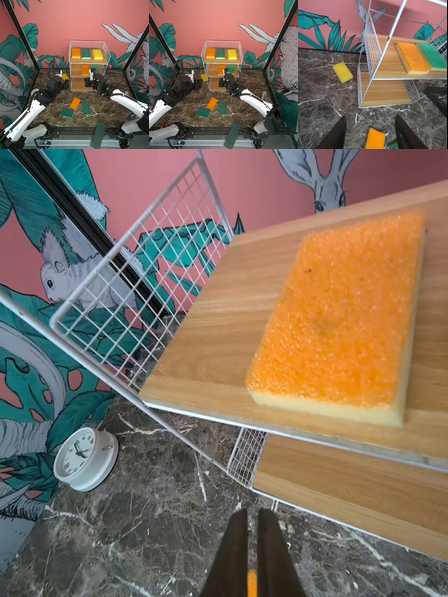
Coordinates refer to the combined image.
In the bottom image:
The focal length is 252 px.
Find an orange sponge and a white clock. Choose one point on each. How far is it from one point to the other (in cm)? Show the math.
Orange sponge: at (336, 315), depth: about 12.3 cm
White clock: at (86, 459), depth: about 48.7 cm
Offset in the image plane: about 39.9 cm
Depth offset = 48.7 - 12.3 = 36.4 cm
Total distance = sqrt(offset in the image plane^2 + depth offset^2) = sqrt(39.9^2 + 36.4^2) = 54.0 cm
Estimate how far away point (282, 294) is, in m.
0.147
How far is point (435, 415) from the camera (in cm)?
10.1
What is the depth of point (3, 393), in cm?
50.3
